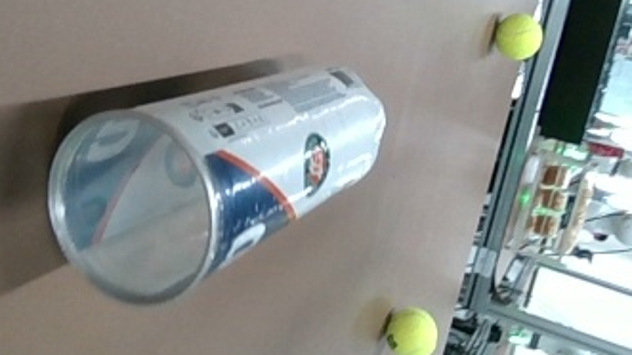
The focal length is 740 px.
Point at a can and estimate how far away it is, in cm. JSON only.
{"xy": [251, 153], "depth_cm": 29.5}
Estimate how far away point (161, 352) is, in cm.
41.5
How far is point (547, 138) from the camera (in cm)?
211.7
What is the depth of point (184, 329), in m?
0.43
